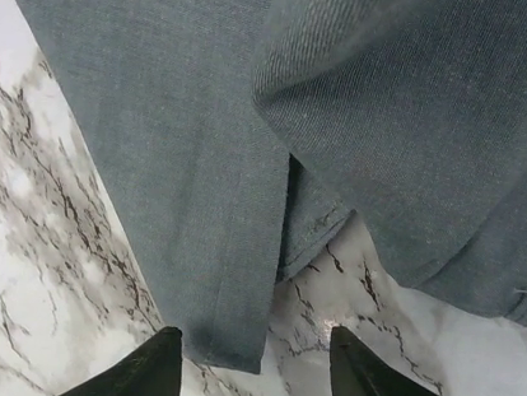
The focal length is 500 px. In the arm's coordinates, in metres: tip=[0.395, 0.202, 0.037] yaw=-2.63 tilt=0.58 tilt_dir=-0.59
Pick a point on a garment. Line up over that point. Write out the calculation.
Garment: at (481, 107)
Going straight down, the gripper lands at: (258, 332)
Error right in the picture ≈ 0.055 m
Error up in the picture ≈ 0.065 m
Picture right, in the arm's axes = (cos(yaw), sin(yaw)) = (cos(-2.63), sin(-2.63)) = (-0.872, -0.490)
Picture up, in the arm's axes = (-sin(yaw), cos(yaw)) = (0.490, -0.872)
Move = error right * picture right + error up * picture up = 0.055 * (-0.872, -0.490) + 0.065 * (0.490, -0.872) = (-0.016, -0.084) m
New position = tip + move = (0.395, 0.202) + (-0.016, -0.084) = (0.379, 0.118) m
Length of the move = sqrt((-0.016)^2 + (-0.084)^2) = 0.086 m
Lined up before the move (within 0.02 m)? 0.086 >= 0.02, so no
